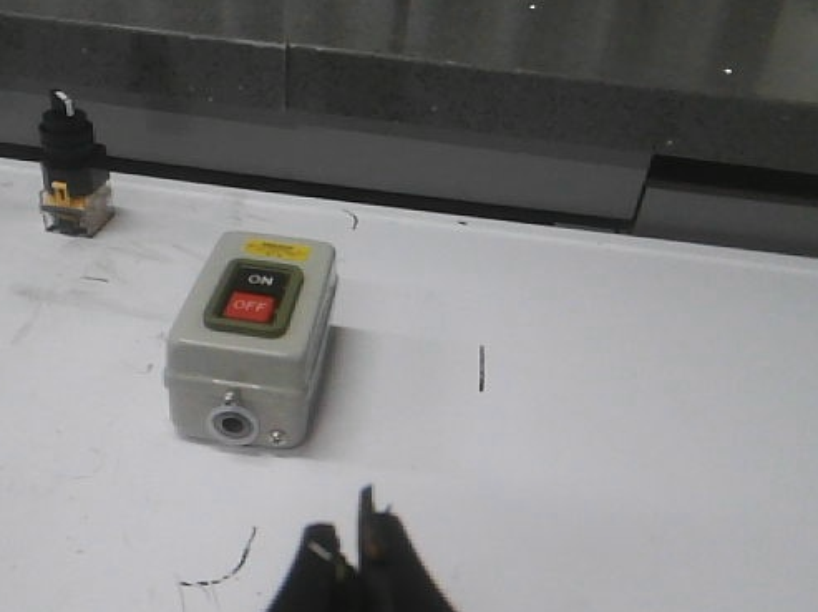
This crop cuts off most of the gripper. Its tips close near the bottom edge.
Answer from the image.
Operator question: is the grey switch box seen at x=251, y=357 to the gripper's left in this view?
yep

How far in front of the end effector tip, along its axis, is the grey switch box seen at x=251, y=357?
around 193 mm

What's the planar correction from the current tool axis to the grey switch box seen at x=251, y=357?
38 mm to the left, 37 mm down

